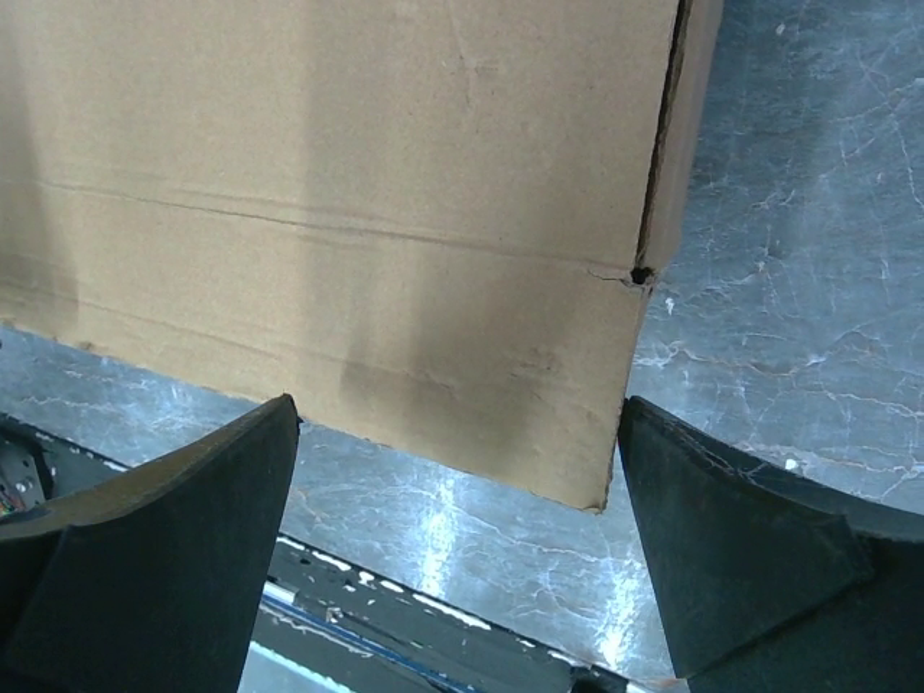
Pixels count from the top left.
Prompt: how far is the box at (363,189) away from the gripper tips
In inches, please.
Response: ~2.4 inches.

